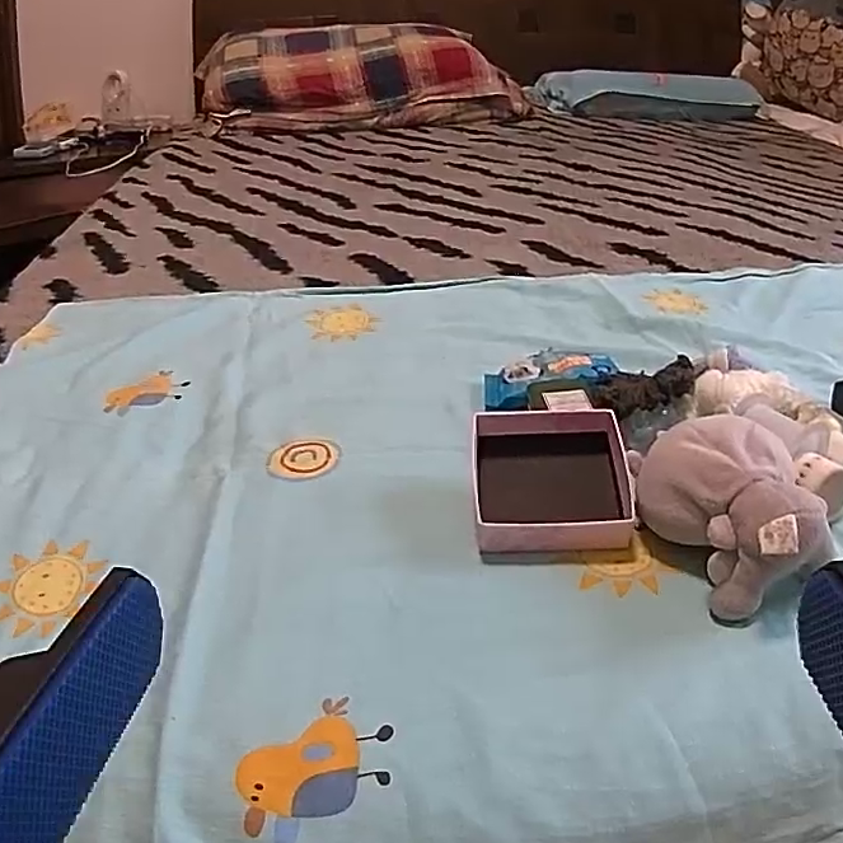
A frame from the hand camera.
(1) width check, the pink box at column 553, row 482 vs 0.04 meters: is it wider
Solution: yes
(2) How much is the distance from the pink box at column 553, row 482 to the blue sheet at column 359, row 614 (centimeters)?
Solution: approximately 12.2 centimeters
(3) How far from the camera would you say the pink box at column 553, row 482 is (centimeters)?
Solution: approximately 39.9 centimeters
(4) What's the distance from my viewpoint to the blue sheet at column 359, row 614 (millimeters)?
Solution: approximately 335 millimeters
